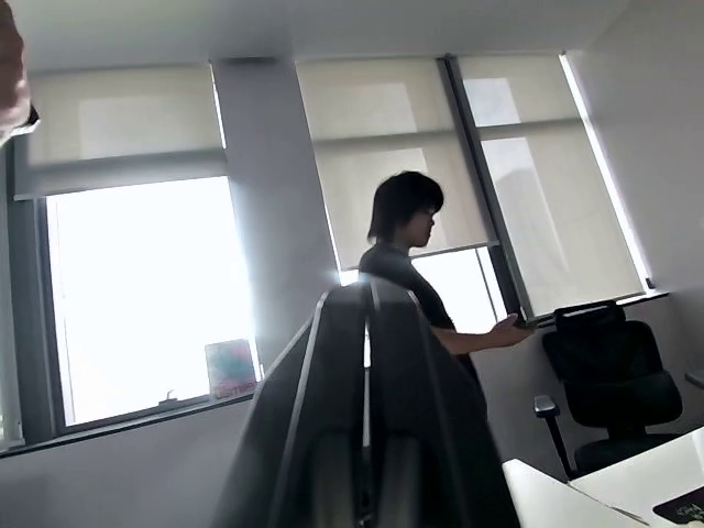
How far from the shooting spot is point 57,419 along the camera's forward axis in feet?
5.047

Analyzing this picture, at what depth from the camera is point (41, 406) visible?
1.526 meters

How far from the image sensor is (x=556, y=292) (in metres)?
2.157

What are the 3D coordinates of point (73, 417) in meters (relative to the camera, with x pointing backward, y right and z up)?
(-1.571, -1.351, -0.657)

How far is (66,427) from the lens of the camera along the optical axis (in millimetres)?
1526

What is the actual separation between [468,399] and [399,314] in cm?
2.2

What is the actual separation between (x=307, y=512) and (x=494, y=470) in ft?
0.104

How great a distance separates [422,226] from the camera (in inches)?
42.68

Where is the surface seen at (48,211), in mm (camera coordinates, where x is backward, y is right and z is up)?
(-1741, -1625, 350)

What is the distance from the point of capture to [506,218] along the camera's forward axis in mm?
2199

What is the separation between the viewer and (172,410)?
1.560m

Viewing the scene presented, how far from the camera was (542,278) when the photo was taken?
7.083ft

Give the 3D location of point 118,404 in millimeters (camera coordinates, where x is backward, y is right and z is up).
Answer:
(-1619, -1167, -610)

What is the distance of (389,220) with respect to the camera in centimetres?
107.2
